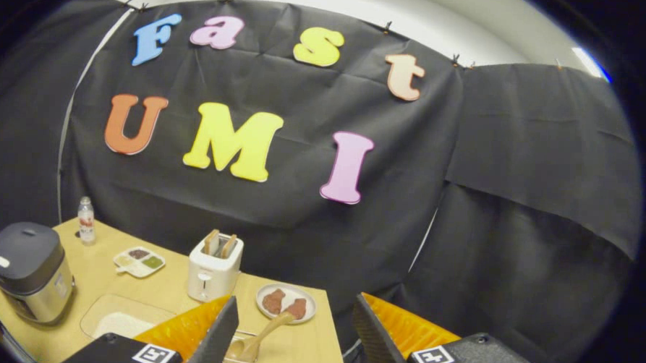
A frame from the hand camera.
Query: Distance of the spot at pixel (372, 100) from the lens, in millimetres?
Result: 964 millimetres
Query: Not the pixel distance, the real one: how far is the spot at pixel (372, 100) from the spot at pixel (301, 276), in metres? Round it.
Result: 0.92 metres
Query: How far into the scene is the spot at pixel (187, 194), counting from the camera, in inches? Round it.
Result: 33 inches
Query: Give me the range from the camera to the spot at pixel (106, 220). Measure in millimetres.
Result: 740 millimetres
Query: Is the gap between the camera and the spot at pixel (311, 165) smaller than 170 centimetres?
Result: yes
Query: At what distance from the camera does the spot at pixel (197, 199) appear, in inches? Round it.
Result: 34 inches
